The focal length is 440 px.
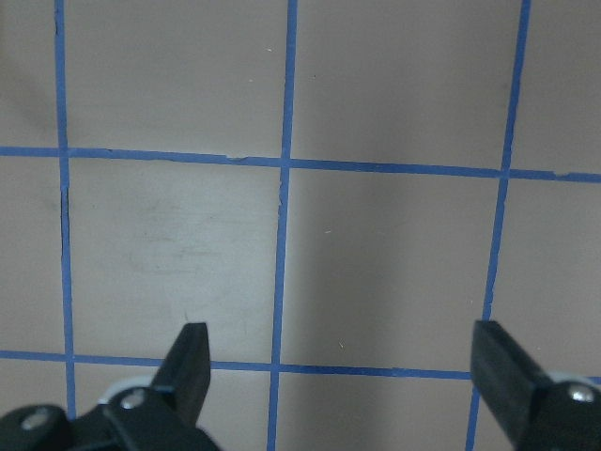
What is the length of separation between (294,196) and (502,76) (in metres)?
0.26

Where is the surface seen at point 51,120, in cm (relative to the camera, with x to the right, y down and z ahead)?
(-26.4, -11.1, 45.5)

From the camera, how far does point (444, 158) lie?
1.537 feet

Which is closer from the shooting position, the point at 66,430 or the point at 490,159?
the point at 66,430

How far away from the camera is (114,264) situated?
0.48 metres

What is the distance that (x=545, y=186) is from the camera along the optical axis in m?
0.48

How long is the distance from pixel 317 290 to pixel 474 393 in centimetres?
21.7

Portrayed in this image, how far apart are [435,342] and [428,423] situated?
96mm

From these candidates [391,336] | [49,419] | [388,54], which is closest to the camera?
[49,419]

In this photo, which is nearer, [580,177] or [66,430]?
[66,430]

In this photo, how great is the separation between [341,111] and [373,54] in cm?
6.6

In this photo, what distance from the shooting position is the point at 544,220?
481 mm

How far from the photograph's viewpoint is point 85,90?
45.2 centimetres

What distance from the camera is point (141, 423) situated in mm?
86

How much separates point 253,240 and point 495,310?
0.28 meters

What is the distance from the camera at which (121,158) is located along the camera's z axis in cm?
46.2

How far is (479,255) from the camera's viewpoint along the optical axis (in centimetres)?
48.3

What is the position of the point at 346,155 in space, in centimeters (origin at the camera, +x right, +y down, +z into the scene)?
(4.7, -7.7, 46.6)

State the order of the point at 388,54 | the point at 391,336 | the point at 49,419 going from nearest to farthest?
1. the point at 49,419
2. the point at 388,54
3. the point at 391,336

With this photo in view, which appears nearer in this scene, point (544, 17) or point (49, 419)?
point (49, 419)

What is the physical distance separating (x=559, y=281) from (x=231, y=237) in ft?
1.21

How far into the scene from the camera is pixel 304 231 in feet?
1.56

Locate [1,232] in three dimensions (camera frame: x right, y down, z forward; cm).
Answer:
(-32.7, 0.6, 47.0)
